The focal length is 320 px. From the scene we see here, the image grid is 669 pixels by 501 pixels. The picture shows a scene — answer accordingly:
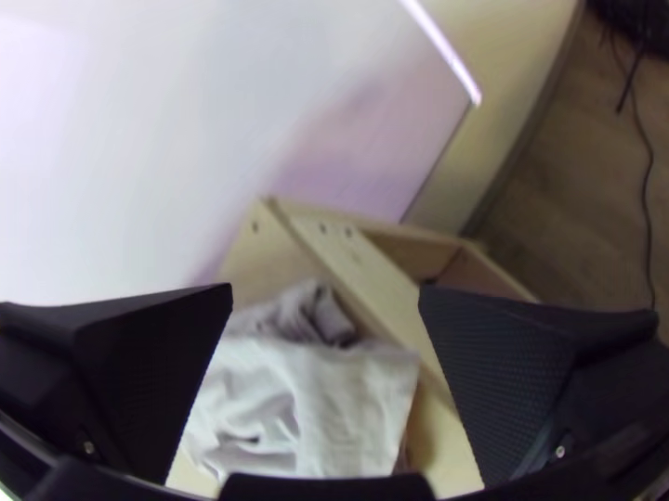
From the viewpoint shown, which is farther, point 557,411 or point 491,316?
point 491,316

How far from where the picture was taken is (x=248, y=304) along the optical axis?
27.7cm

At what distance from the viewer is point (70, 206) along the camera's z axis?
206 millimetres

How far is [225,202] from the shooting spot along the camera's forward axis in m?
0.31

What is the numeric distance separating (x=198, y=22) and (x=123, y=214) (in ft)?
0.60

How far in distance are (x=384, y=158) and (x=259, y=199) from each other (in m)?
0.20

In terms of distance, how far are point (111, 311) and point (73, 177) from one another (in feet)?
0.76

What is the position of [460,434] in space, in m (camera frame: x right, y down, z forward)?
(0.071, 0.107, 0.149)

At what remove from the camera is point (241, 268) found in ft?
0.95

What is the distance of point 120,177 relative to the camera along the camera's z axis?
0.23 metres

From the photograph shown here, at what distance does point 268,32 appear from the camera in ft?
0.74

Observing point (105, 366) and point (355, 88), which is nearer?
point (105, 366)

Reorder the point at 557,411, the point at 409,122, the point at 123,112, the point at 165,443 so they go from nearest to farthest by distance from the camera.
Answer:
the point at 557,411 → the point at 165,443 → the point at 123,112 → the point at 409,122

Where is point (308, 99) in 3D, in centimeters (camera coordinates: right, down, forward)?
(-2.5, -15.1, 29.5)

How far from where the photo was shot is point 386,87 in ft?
1.12

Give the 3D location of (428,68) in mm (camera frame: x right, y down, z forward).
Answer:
(128, -238, 360)

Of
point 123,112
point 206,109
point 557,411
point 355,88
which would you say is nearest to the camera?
point 557,411

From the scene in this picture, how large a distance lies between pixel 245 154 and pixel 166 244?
0.12 m

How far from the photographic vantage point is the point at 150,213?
0.865 ft

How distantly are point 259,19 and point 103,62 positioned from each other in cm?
13.6

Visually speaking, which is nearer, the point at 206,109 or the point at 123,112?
the point at 123,112

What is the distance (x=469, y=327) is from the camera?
0.264 feet

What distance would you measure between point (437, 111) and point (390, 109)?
0.337ft
